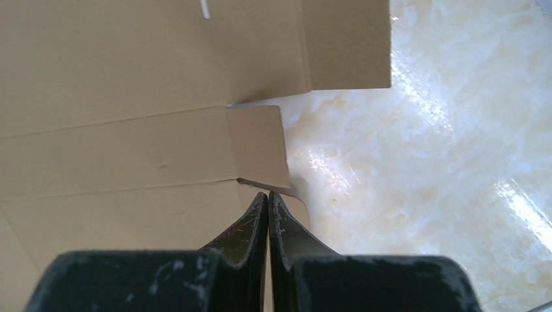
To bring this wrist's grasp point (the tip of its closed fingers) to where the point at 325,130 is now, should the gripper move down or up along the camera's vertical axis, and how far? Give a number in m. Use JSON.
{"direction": "up", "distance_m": 0.041}

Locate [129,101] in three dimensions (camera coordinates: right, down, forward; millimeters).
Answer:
(-118, -45, 224)

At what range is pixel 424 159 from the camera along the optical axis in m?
0.207

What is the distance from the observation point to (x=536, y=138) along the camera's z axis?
192 millimetres

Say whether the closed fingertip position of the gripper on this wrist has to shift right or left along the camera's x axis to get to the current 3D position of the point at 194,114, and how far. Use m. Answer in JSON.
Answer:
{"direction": "left", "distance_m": 0.060}

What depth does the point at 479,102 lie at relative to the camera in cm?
18.9

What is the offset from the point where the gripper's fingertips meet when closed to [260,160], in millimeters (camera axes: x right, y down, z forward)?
(-8, -19, 61)

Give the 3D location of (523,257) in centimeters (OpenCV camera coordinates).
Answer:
(20.1, 8.1, 22.6)

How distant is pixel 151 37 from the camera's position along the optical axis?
0.204 metres

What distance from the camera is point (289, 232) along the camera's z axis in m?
0.090

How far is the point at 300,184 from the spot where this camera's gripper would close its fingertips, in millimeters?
83

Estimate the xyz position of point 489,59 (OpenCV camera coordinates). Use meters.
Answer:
(0.138, -0.064, 0.179)

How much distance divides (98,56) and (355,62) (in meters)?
0.191

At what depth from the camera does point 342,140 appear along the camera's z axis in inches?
8.30

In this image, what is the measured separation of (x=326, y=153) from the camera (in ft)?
0.709

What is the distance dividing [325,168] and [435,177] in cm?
8.2

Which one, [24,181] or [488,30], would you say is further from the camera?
[24,181]

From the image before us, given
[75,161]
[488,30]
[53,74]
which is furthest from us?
[75,161]

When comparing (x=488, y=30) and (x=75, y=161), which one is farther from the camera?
(x=75, y=161)

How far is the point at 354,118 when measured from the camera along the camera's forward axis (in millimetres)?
204

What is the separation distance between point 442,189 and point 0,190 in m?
0.407

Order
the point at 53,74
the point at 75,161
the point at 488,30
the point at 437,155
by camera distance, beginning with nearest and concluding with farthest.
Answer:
the point at 488,30 < the point at 437,155 < the point at 53,74 < the point at 75,161

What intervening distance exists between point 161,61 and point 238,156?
92mm

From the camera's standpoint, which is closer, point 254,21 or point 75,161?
point 254,21

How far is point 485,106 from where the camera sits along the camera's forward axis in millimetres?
190

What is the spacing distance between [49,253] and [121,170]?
0.488 ft

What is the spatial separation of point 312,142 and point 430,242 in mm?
132
